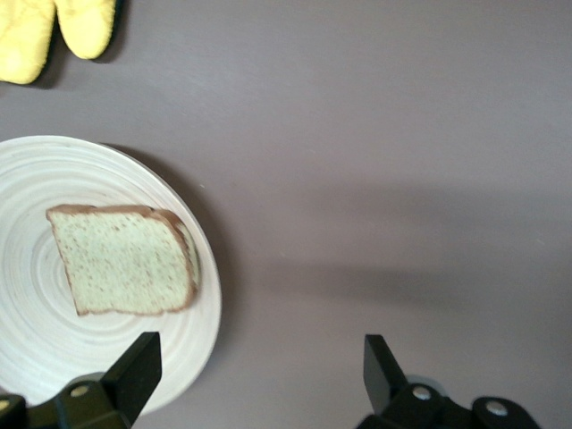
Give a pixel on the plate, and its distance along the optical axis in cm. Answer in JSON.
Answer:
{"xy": [54, 179], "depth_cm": 32.3}

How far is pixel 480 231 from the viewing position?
0.325 metres

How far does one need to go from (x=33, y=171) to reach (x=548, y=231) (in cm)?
48.2

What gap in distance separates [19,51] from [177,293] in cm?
25.8

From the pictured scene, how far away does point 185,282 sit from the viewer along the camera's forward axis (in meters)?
0.316

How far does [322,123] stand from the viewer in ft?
1.040

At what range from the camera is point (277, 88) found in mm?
314

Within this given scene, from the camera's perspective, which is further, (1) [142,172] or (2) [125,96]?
(2) [125,96]

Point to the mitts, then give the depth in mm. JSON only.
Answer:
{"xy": [27, 40], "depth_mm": 304}

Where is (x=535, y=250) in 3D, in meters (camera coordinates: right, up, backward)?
(0.234, -0.033, -0.324)

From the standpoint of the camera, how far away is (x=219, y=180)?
33.8cm

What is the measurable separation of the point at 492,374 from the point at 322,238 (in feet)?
0.755

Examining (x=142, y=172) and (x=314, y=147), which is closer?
(x=142, y=172)

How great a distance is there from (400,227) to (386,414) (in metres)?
0.254

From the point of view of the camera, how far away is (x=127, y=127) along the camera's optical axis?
33.5 centimetres

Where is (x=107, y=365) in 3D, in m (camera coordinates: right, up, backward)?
(-0.199, -0.165, -0.377)

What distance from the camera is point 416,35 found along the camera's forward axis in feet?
0.961

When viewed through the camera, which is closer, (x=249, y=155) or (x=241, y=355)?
(x=249, y=155)

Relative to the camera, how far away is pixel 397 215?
1.080 feet
